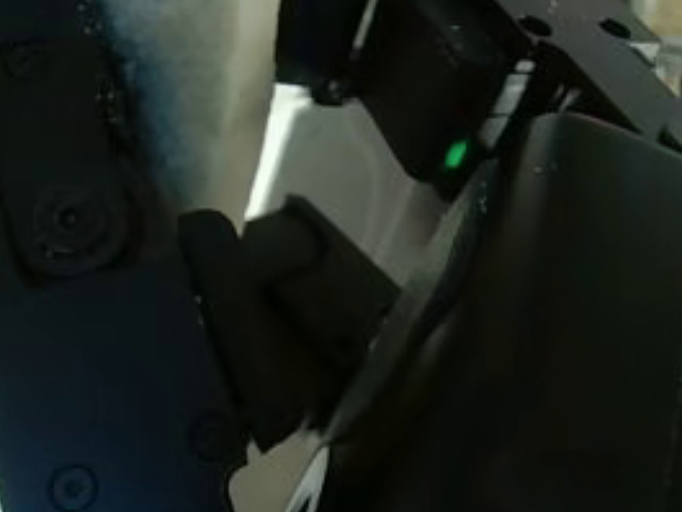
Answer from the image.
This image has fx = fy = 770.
Which one is more distant from the lens: point 464,127 or point 65,201?
point 464,127

Which one is more distant from the lens: point 83,219 or point 631,57?
point 631,57

Any idea how far point 65,201 is from point 631,57? A rough figure will do.
3 inches

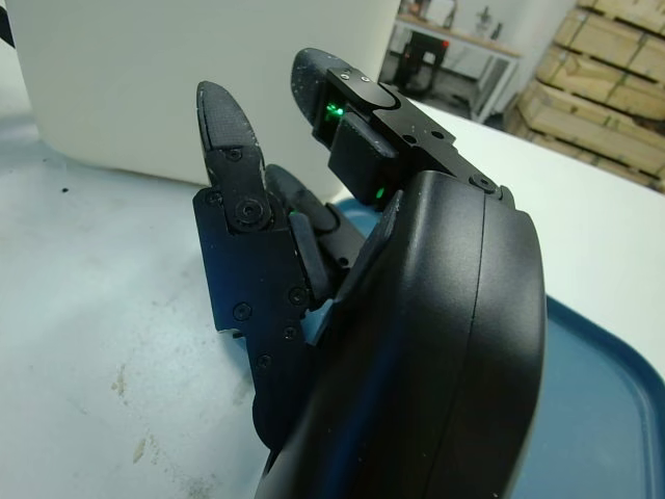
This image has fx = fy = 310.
Which one is more distant from the lens: point 205,222 or point 28,245?
point 28,245

Which one is more distant from the lens: point 60,333 or point 142,107?
point 142,107

Any idea how far point 28,245 is from point 525,152? A rough figure will do.
20 inches

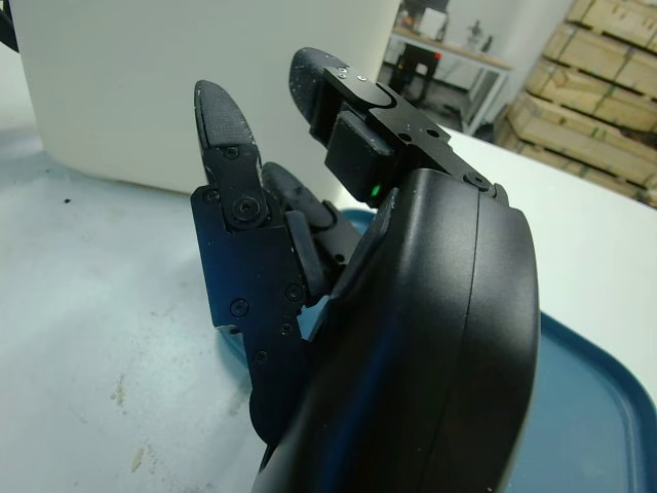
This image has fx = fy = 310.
Which one is more distant from the lens: point 357,60 or point 371,297?
point 357,60

Which one is more distant from the lens: point 297,348 or point 628,364?
point 628,364

Any idea how far point 181,213 is from point 419,135? A rough figure will do.
7 inches

